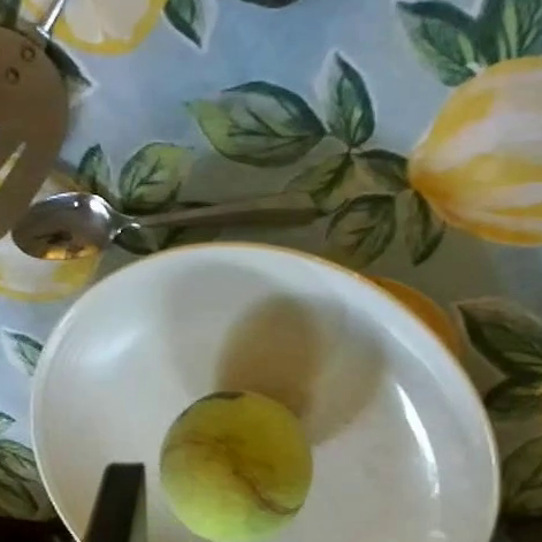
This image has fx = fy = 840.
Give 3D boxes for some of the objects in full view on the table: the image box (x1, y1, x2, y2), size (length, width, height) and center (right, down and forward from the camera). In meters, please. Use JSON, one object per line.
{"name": "metal spoon", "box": [12, 192, 321, 260], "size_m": [0.125, 0.026, 0.022], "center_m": [-0.046, -0.018, 0.359]}

